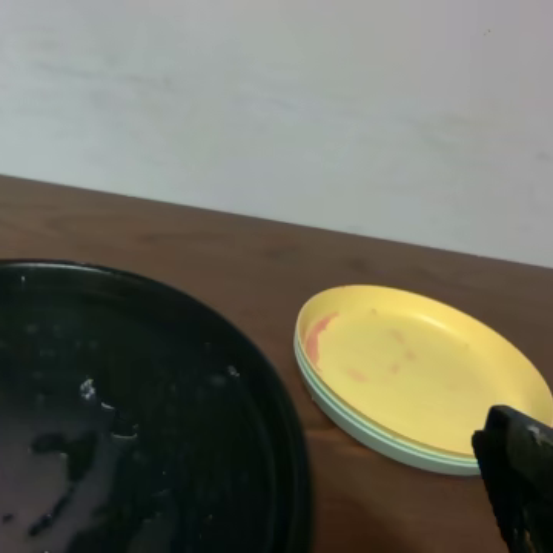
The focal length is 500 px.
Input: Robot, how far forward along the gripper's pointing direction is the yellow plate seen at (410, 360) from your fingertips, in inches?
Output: 10.2
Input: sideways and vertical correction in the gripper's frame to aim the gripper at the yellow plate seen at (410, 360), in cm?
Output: right 14.9, down 15.3
